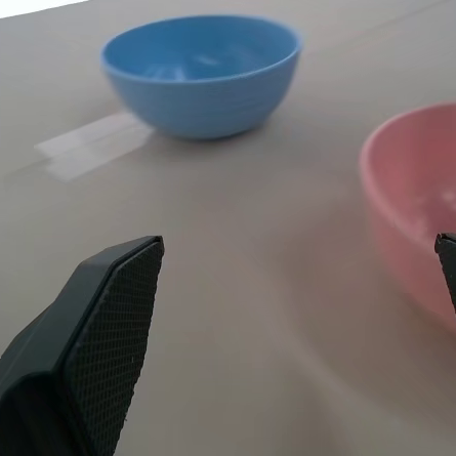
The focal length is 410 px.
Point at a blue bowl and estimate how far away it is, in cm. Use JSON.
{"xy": [214, 56], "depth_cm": 32.8}
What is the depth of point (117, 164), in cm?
27.2
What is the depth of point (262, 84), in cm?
25.4
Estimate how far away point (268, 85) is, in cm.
25.7
